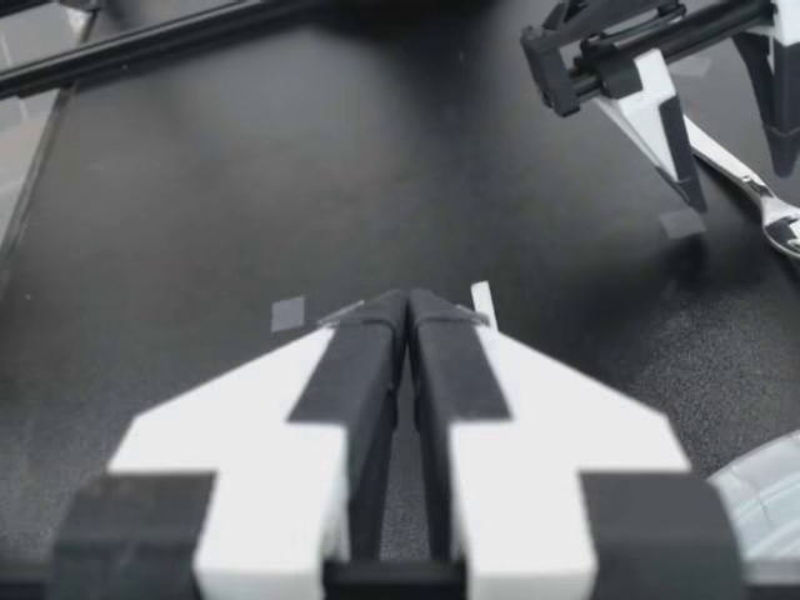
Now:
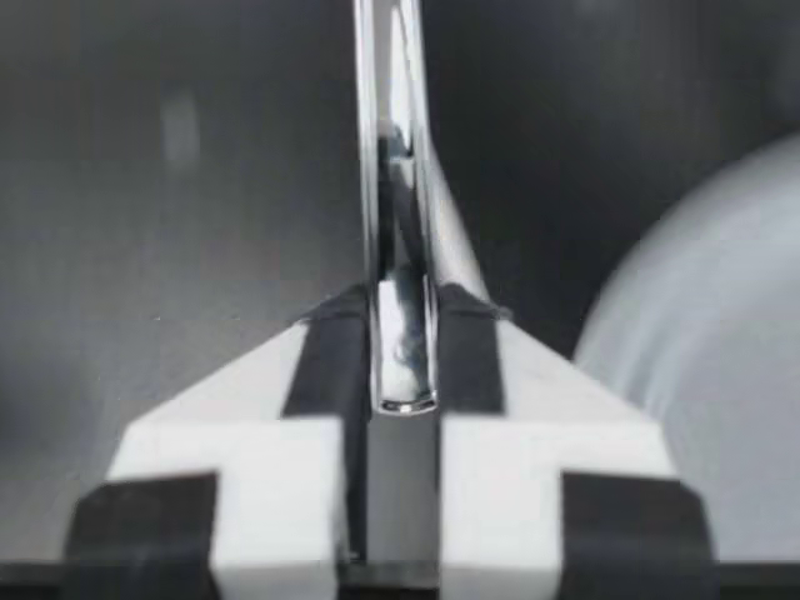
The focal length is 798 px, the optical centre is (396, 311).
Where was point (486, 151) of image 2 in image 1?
[566, 333]
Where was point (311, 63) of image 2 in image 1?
[417, 245]
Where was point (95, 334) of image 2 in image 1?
hidden
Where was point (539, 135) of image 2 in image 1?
[616, 327]
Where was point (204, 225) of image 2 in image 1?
hidden
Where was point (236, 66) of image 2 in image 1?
[350, 240]
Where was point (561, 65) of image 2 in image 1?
[643, 275]
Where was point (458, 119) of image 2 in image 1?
[543, 304]
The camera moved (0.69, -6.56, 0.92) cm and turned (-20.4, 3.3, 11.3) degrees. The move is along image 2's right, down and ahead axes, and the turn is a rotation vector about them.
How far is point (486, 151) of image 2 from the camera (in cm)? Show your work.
Same point in image 1: (566, 333)
Lens distortion: small
Without the rotation = (566, 333) rotated by (20.4, -3.3, -11.3) degrees = (499, 10)
Disparity in y = 10 - 151 = -141 px
Pixels from centre = 10 - 311 = -301 px
Depth = (focal length * move down - pixels from centre * move ahead) / disparity = (798 * (-6.56) - (-301) * 0.92) / (-141) = (-5234.88 - (-276.92)) / (-141) = -4957.96 / (-141) = 35.2 cm
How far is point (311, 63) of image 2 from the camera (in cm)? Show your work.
Same point in image 1: (417, 245)
Lens distortion: small
Without the rotation = (417, 245) rotated by (20.4, -3.3, -11.3) degrees = (326, -60)
Disparity in y = -60 - 63 = -123 px
Pixels from centre = -60 - 311 = -371 px
Depth = (focal length * move down - pixels from centre * move ahead) / disparity = (798 * (-6.56) - (-371) * 0.92) / (-123) = (-5234.88 - (-341.32)) / (-123) = -4893.56 / (-123) = 39.8 cm
